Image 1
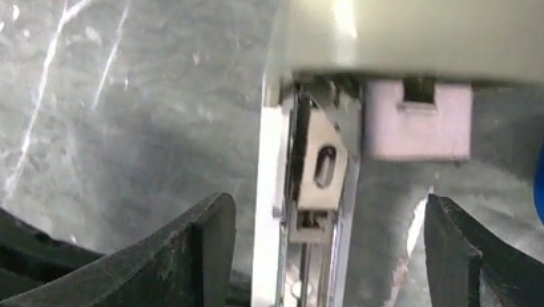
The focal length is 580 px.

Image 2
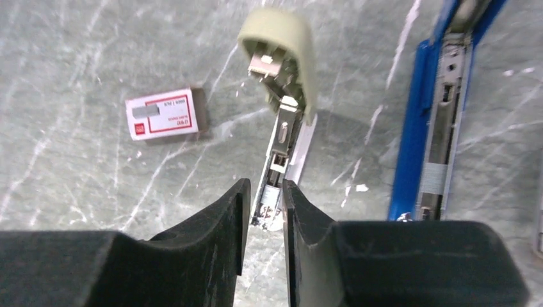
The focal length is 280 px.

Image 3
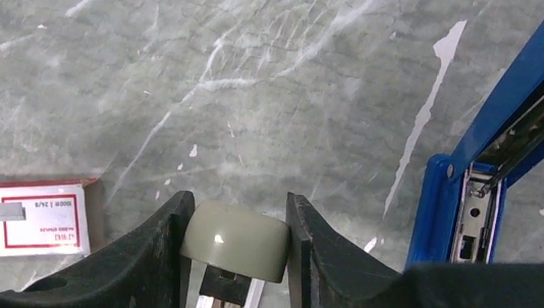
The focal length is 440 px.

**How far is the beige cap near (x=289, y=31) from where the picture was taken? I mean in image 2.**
Roughly 0.106 metres

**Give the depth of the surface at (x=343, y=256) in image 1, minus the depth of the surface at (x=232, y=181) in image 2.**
-0.076 metres

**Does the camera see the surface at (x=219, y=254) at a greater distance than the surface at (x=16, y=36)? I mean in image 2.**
No

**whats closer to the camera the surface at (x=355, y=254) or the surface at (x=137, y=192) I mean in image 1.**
The surface at (x=355, y=254)

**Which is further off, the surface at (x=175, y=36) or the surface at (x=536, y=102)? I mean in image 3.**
The surface at (x=175, y=36)

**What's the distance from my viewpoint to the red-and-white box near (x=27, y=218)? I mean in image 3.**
Roughly 0.224 metres

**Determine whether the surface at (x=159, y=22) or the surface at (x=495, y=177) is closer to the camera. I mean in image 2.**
The surface at (x=495, y=177)

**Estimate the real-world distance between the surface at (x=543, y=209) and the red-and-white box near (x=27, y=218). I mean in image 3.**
Roughly 0.256 metres

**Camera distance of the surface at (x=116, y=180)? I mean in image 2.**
Roughly 0.277 metres

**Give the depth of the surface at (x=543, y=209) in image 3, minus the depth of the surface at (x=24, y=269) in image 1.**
0.035 metres

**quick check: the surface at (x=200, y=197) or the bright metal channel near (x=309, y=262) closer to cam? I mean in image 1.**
The bright metal channel near (x=309, y=262)

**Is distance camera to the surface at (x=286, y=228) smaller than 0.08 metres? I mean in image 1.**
No

